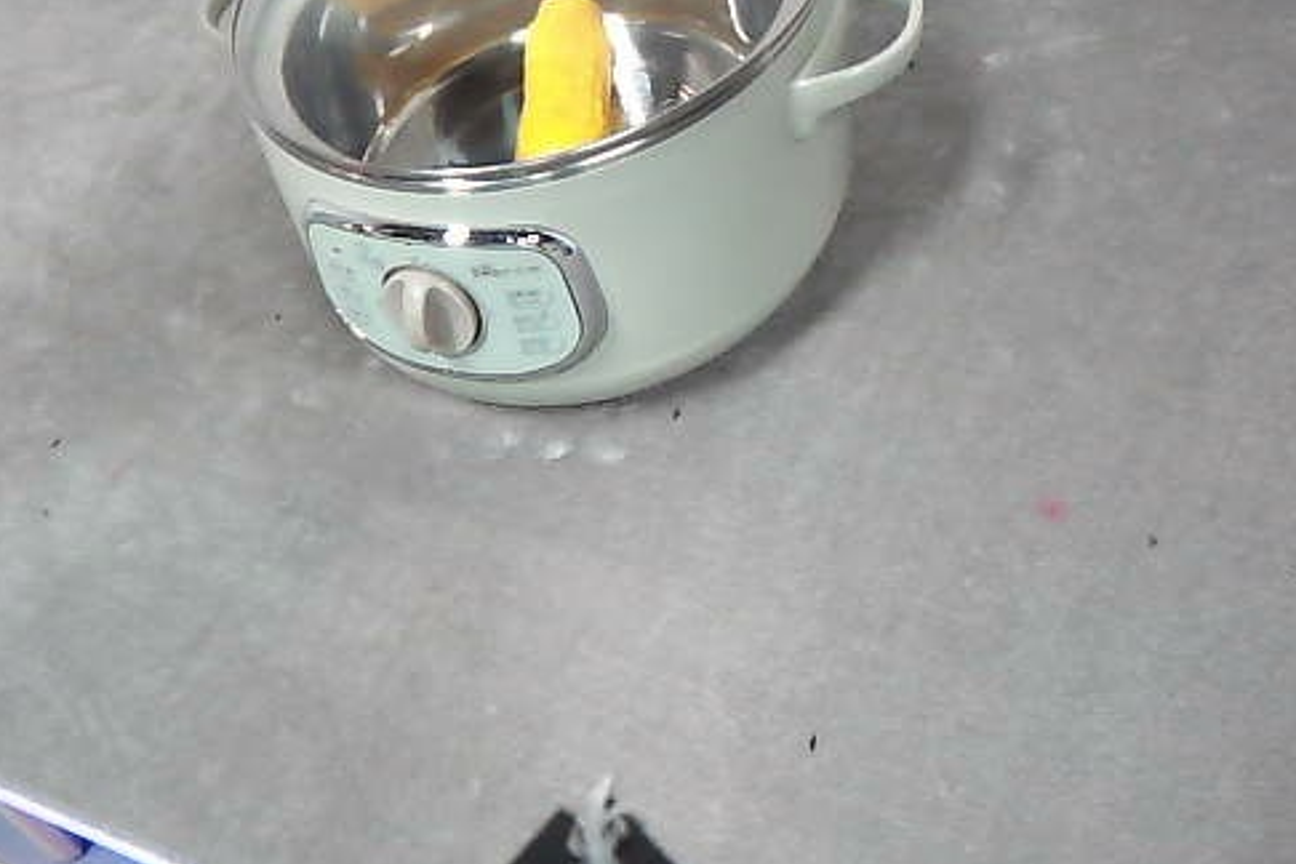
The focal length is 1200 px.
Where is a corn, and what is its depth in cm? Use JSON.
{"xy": [561, 78], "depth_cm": 52.0}
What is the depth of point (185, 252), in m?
0.630
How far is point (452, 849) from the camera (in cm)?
43.8
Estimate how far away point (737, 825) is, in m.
0.422
